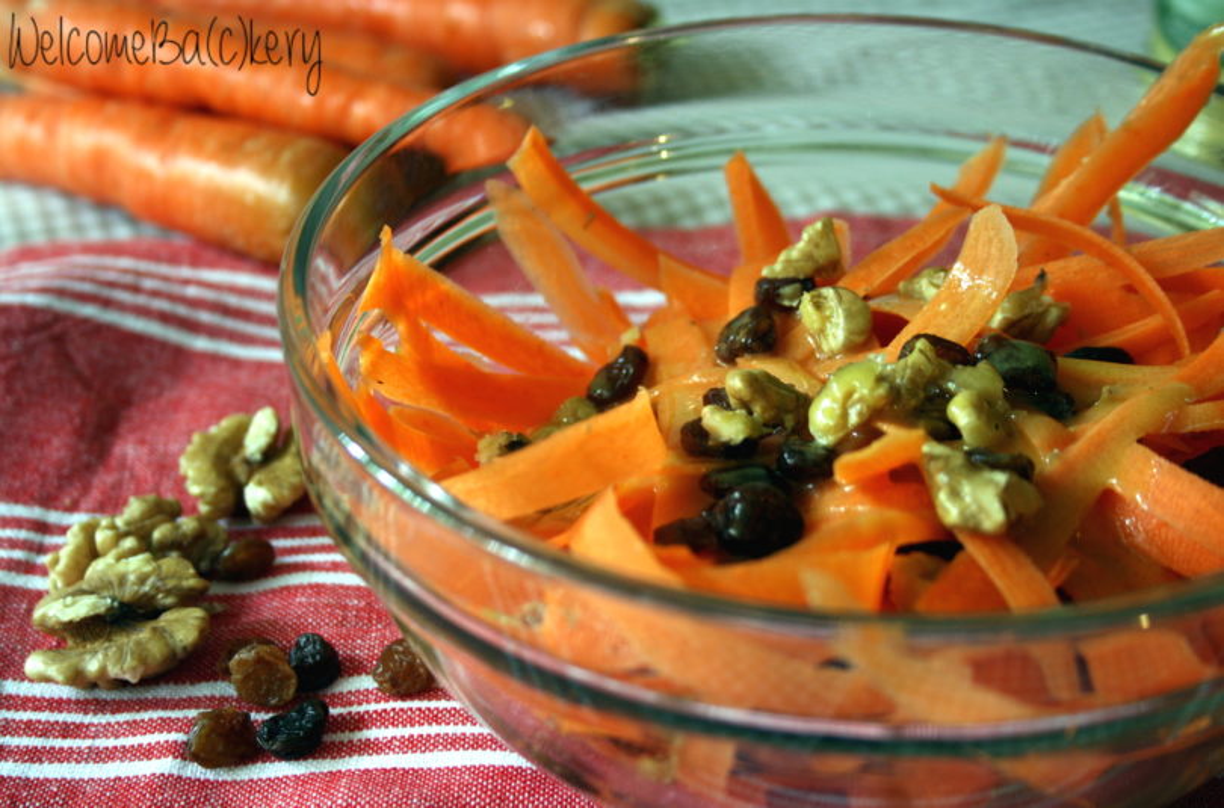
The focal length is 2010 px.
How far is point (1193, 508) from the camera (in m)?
0.29
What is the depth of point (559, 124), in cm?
39.9
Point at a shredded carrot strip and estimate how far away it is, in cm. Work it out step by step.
Location: (1093, 249)
Edges: (933, 186), (1183, 325)
Span in pixels = √((1183 − 933)² + (325 − 186)²) = 286 px
Real span ≈ 4.7 cm
Depth = focal length × real span ÷ span in pixels = 2010 × 4.7 ÷ 286 = 33.0 cm
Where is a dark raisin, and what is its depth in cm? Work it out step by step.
Location: (754, 521)
Edges: (706, 517), (803, 521)
Span in pixels = √((803 − 706)² + (521 − 517)²) = 97 px
Real span ≈ 1.4 cm
Depth = focal length × real span ÷ span in pixels = 2010 × 1.4 ÷ 97 = 29.0 cm
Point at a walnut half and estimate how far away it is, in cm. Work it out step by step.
Location: (121, 622)
Edges: (26, 662), (207, 586)
Span in pixels = √((207 − 26)² + (662 − 586)²) = 196 px
Real span ≈ 3.4 cm
Depth = focal length × real span ÷ span in pixels = 2010 × 3.4 ÷ 196 = 34.9 cm
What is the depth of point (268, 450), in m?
0.40
